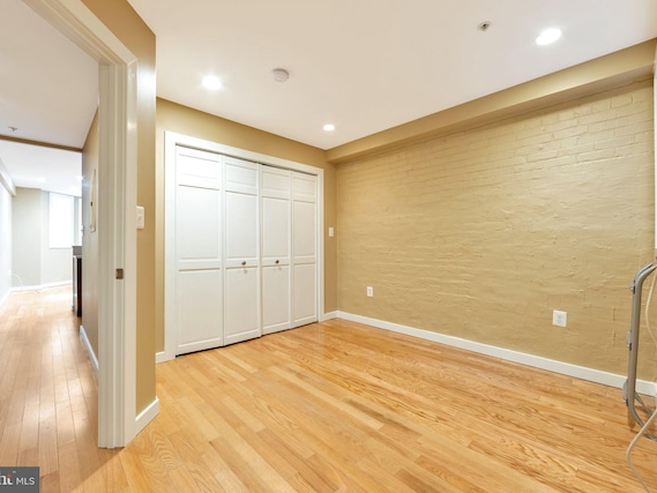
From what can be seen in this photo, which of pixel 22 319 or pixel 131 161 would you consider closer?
pixel 131 161

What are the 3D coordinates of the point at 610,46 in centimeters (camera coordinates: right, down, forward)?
(191, -135, 198)

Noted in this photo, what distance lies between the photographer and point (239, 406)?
6.36 ft

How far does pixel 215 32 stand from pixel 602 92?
285 cm

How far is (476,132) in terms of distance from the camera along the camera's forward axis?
9.61 ft

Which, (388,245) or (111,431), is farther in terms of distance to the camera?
(388,245)

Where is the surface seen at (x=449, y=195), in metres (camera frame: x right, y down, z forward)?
(1.30, -0.54, 3.14)

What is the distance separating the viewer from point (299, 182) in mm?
3898

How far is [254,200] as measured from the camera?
3415mm

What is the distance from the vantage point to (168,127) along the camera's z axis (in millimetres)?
2710

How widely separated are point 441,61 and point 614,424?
2601 millimetres

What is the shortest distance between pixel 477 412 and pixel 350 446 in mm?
891

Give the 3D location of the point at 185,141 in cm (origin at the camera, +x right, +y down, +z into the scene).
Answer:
(-137, -101, 281)

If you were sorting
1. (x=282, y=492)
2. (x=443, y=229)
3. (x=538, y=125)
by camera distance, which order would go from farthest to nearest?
(x=443, y=229)
(x=538, y=125)
(x=282, y=492)

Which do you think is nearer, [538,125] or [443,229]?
[538,125]

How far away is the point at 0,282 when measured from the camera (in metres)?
5.35

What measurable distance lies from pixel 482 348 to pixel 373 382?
1302 mm

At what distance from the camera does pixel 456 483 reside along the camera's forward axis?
1320mm

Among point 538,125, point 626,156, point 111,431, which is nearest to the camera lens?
point 111,431

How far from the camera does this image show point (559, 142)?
244 centimetres

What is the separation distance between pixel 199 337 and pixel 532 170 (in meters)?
3.49

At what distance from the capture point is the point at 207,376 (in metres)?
2.38

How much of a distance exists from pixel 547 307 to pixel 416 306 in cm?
127
